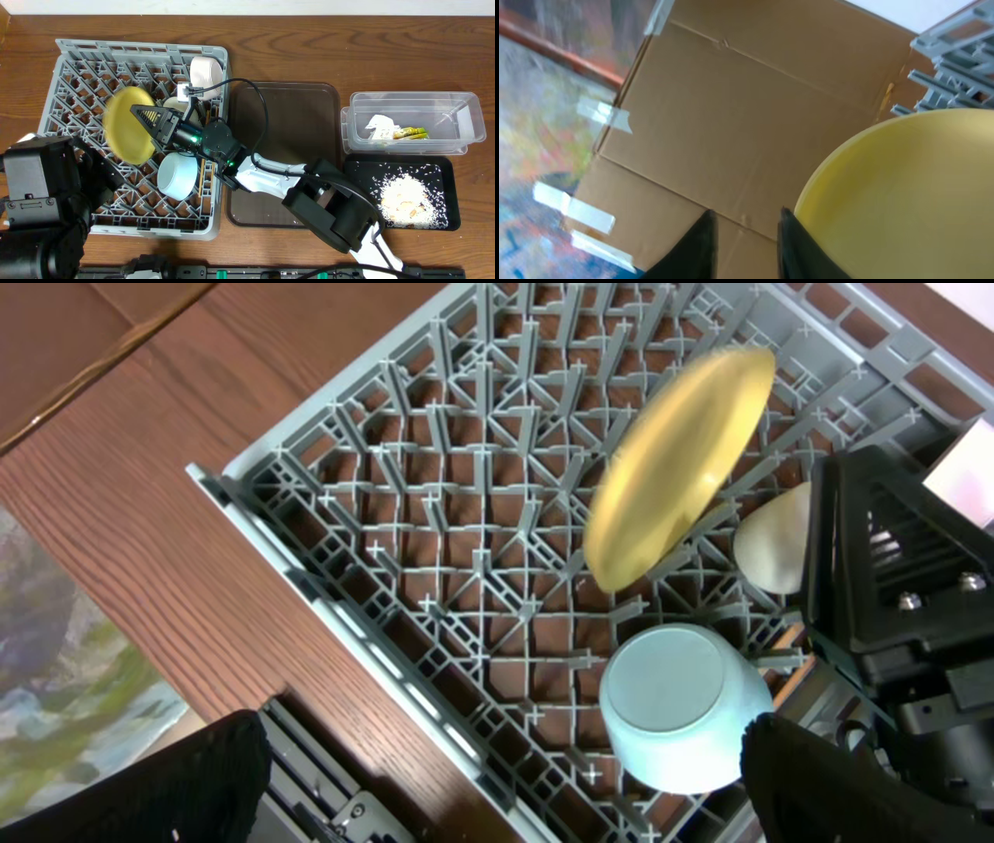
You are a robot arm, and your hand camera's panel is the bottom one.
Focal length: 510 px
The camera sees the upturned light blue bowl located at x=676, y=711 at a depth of 12.8 inches.
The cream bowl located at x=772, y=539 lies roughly 13.4 inches from the fingertips.
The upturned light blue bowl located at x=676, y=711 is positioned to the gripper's right.
